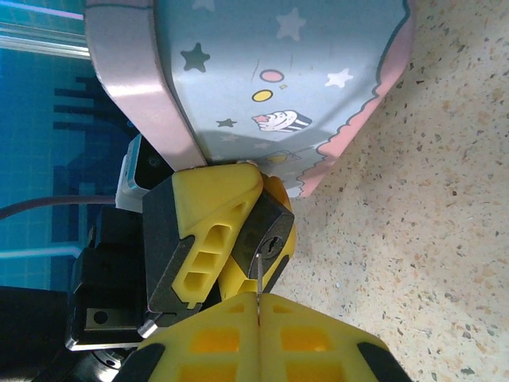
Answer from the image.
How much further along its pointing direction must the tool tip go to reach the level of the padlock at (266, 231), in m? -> Around 0.033 metres.
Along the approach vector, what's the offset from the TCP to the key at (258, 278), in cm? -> Around 2.8 centimetres.
